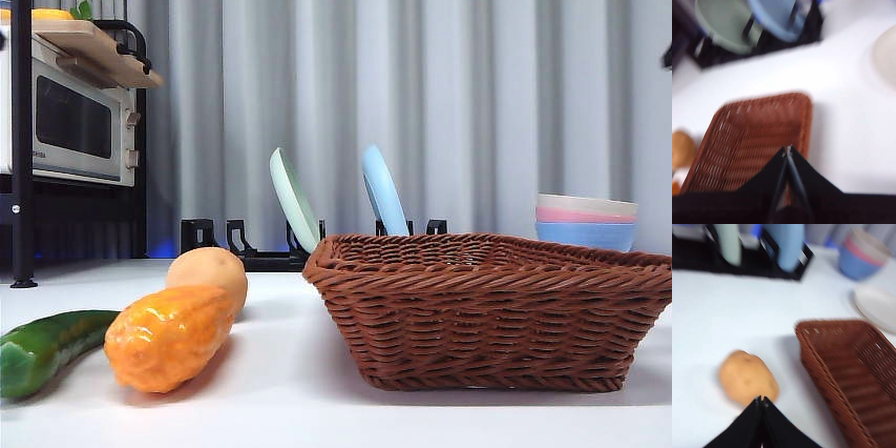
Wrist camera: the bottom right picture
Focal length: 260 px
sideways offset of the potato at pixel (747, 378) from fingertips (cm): 1.8 left
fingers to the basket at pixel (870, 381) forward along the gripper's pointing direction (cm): 28.9
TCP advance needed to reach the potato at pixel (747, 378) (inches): 7.0
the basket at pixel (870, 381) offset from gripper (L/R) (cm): 18.9 right
